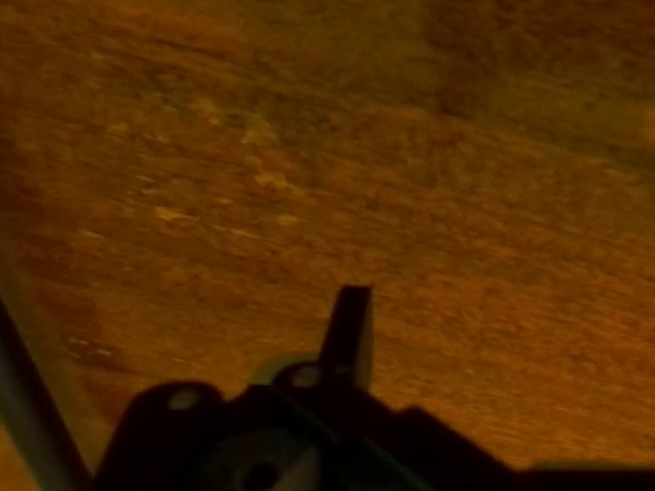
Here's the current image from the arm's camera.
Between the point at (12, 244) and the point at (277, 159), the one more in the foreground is the point at (277, 159).
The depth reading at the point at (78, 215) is 24.8 centimeters.
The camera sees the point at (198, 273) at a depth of 24.7 centimeters.
